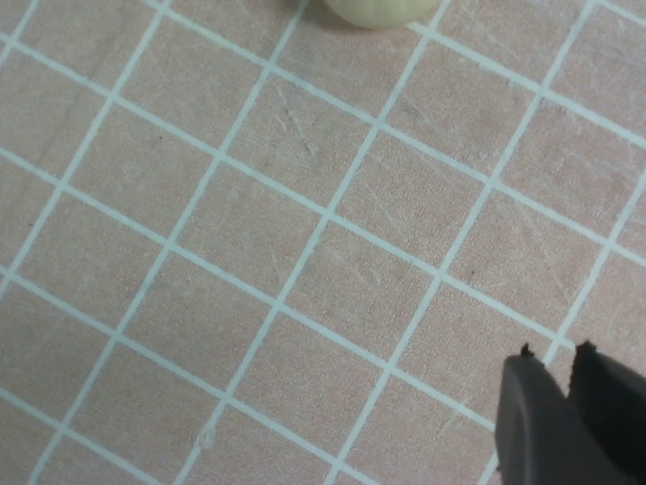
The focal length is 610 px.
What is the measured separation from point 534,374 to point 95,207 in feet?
0.634

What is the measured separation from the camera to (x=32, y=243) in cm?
24.2

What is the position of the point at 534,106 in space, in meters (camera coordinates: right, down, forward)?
(0.082, -0.053, 0.241)

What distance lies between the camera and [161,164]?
0.244 meters

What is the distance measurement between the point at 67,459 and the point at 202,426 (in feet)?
0.176

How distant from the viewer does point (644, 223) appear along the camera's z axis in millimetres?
234

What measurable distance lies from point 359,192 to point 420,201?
2.4 centimetres

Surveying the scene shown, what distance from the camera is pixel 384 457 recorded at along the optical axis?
22.8 cm

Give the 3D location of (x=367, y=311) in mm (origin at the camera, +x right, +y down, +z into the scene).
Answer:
(17, 27, 234)

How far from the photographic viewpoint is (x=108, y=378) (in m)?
0.235

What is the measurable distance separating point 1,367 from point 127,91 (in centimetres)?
12.0

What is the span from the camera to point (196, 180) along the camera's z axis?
24.3cm

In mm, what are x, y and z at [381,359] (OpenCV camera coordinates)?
(22, 45, 232)

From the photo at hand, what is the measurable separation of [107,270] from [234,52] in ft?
0.331

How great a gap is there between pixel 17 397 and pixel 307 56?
0.176 metres

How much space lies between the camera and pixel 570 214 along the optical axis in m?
0.235

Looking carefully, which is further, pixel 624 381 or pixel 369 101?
pixel 369 101

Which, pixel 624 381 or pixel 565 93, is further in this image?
pixel 565 93

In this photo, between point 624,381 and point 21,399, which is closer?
point 624,381

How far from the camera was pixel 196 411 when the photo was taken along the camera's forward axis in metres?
0.233

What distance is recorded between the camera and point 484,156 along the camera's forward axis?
0.784ft
